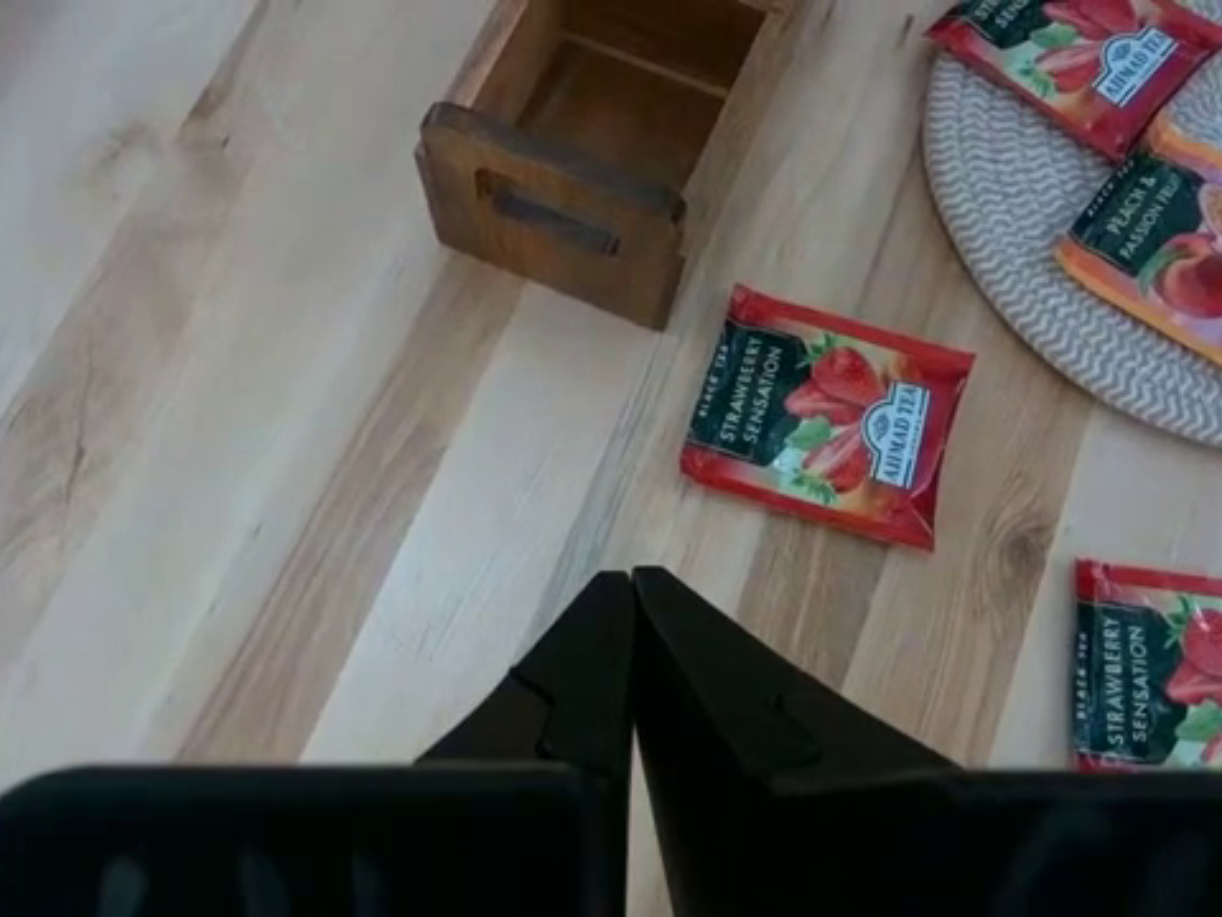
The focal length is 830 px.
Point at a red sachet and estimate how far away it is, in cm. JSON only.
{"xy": [826, 416], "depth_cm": 24.3}
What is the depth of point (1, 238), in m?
0.267
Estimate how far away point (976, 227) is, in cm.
25.7
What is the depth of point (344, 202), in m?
0.269
